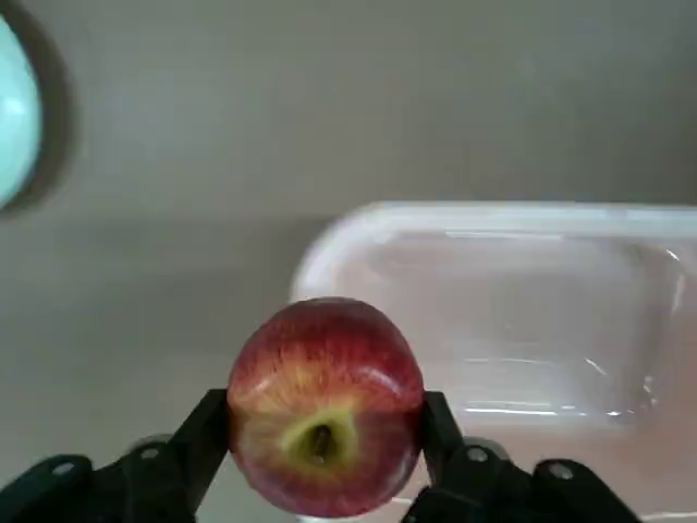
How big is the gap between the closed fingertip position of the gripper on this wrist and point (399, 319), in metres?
0.228

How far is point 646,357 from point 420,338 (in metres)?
0.201

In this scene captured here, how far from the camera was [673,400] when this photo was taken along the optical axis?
0.371 metres

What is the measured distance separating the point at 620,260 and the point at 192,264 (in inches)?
14.64

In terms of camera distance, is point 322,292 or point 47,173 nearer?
point 322,292

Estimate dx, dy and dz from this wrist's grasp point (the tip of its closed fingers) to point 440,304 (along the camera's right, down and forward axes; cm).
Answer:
(8.8, -1.8, 21.7)

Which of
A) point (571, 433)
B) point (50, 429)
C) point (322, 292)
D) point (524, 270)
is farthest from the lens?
point (50, 429)

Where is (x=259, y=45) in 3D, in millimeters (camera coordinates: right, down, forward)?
(-72, -177, 334)

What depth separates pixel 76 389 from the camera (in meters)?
0.417

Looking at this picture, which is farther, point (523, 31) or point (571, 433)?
point (571, 433)

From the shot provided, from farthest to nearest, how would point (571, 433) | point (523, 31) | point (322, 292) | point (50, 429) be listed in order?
point (50, 429), point (571, 433), point (523, 31), point (322, 292)

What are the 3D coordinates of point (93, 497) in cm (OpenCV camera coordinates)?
(-5.9, 5.3, 9.6)

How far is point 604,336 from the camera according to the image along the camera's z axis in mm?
371

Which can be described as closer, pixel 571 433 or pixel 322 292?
pixel 322 292

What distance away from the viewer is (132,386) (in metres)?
0.412

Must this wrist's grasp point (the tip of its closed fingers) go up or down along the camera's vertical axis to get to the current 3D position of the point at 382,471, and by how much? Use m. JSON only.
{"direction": "down", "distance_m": 0.018}

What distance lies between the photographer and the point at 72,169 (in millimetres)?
365

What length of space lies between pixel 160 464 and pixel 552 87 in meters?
0.359

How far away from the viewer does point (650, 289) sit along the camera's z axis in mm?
359

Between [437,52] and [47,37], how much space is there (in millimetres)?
315

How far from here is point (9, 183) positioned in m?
0.354

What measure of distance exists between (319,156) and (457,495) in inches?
12.02

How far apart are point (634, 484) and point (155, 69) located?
510mm

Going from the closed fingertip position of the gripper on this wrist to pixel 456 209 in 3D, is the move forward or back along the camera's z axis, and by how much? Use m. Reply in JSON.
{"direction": "forward", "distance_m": 0.059}

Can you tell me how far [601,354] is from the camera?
1.231 ft

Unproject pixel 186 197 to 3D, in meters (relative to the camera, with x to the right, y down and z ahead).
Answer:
(-0.142, -0.061, 0.366)

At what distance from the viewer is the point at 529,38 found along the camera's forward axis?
32.1 centimetres
